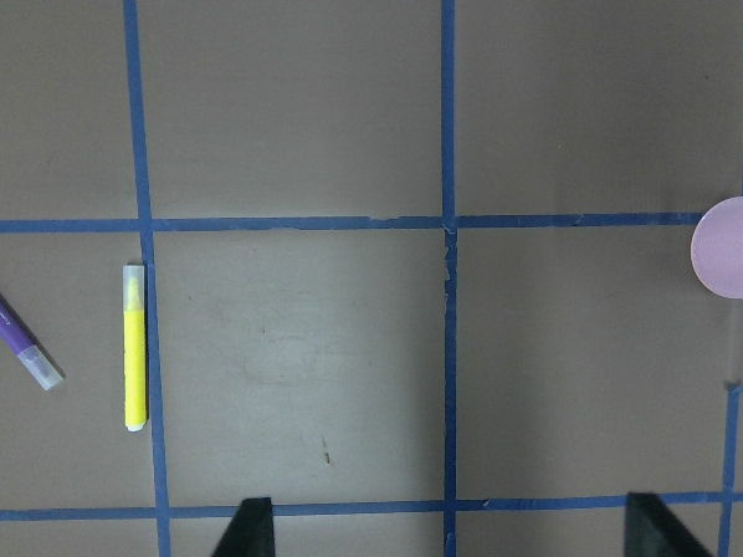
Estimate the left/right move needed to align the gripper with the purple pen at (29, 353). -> Left 0.309 m.
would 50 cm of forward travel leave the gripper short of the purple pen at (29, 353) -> No.
